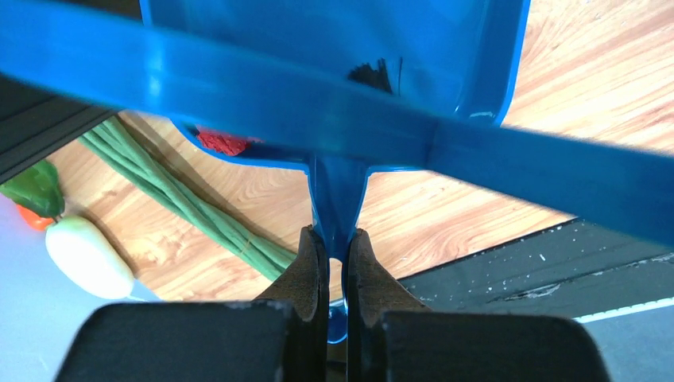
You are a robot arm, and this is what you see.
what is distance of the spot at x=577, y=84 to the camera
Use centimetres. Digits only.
23.8
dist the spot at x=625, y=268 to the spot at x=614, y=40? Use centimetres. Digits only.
20.2
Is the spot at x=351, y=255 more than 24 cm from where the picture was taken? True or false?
False
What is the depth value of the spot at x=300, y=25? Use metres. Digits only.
0.115
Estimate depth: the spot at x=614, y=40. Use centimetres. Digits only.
22.0
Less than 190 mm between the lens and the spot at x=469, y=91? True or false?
True
